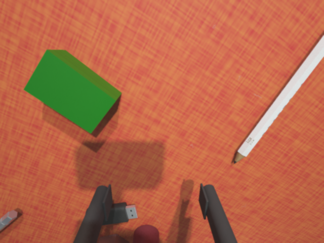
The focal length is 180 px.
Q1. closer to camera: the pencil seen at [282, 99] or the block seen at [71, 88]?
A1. The block.

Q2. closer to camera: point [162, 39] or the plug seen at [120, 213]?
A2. Point [162, 39].

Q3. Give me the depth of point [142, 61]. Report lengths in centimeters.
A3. About 13.0 cm.

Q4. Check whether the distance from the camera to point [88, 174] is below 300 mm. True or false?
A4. True.

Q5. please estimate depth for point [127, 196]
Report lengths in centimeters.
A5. About 17.4 cm.

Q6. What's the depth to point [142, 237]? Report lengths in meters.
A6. About 0.175 m.

